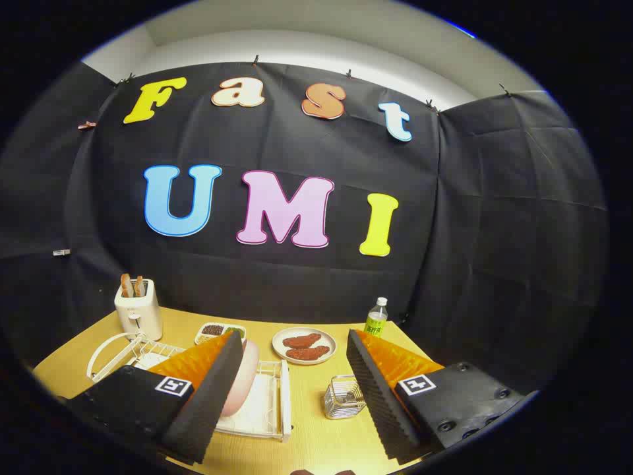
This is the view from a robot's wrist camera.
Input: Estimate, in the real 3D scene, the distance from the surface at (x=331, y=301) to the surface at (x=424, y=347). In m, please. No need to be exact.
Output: Approximately 0.61 m.
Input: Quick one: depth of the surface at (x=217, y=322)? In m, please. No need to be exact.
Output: I'd estimate 0.67 m.
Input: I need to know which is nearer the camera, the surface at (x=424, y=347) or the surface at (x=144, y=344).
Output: The surface at (x=144, y=344) is closer.
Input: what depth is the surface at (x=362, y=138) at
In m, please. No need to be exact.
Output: 0.86 m from the camera.
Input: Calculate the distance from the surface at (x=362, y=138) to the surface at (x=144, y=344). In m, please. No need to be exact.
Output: Somewhere around 1.20 m.
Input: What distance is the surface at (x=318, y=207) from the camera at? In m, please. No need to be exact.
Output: 0.83 m or so.
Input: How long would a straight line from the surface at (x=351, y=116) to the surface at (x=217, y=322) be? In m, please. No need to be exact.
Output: Approximately 1.13 m.
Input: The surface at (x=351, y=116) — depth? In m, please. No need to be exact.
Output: Estimated at 0.83 m.
